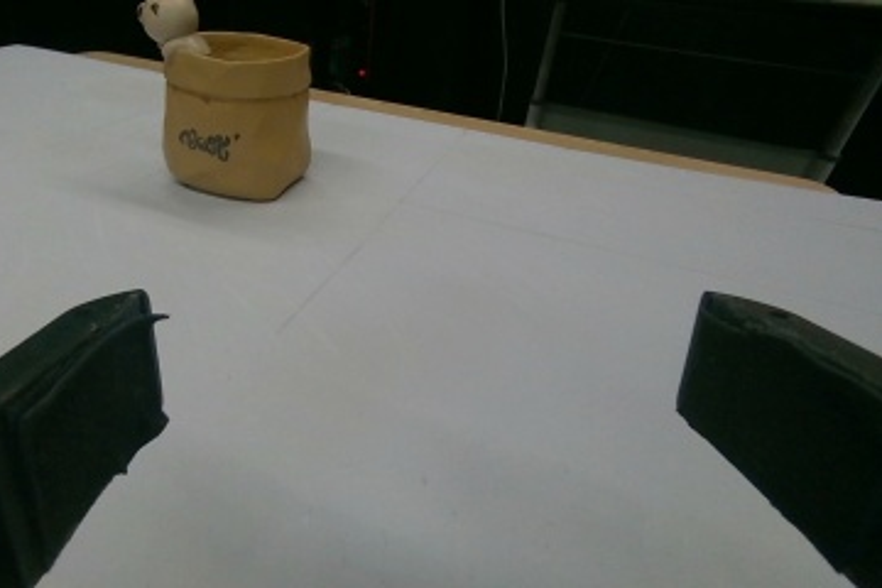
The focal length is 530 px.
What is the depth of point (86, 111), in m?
0.417
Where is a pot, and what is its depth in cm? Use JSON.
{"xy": [233, 116], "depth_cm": 27.5}
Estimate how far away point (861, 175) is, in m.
1.339
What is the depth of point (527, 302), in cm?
23.9
